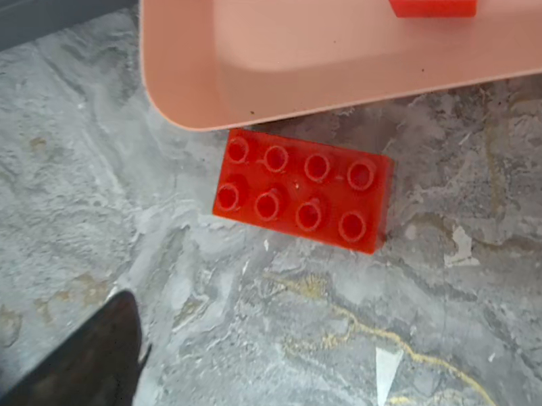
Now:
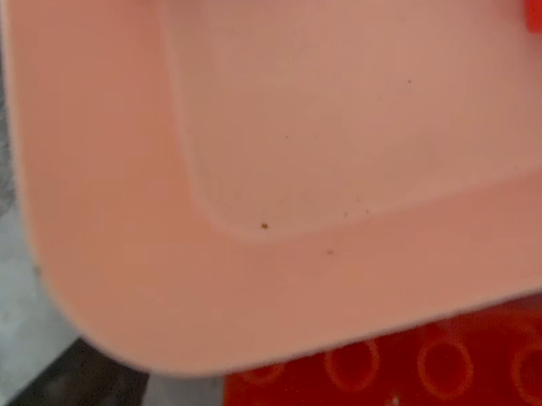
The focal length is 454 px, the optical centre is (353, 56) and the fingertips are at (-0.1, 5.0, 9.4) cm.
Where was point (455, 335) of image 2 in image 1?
[323, 153]
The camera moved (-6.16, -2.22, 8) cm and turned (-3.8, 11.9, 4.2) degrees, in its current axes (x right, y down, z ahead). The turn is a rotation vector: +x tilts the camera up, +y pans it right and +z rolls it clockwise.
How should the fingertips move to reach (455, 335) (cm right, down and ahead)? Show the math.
Same point in image 1: (323, 153)
Lens distortion: small
With the camera's turn undone = (323, 153) rotated by (3.8, -11.9, -4.2) degrees = (233, 130)
Parallax in x = 233 - 455 = -222 px
Pixels from centre = 233 - 353 = -120 px
Depth = (focal length · move right - pixels from centre · move ahead) / parallax = (454 · (-6.16) - (-120) · 8) / (-222) = (-2796.64 - (-960)) / (-222) = -1836.64 / (-222) = 8.3 cm
Right of the camera ≈ 1.9 cm
Down from the camera ≈ 4.8 cm
From the fingertips = (right, down, depth) - fingertips = (1.9, 4.8, 8.3) - (-0.1, 5.0, 9.4) = (2.0, -0.2, -1.1) cm
Would the fingertips close on that exact spot? yes
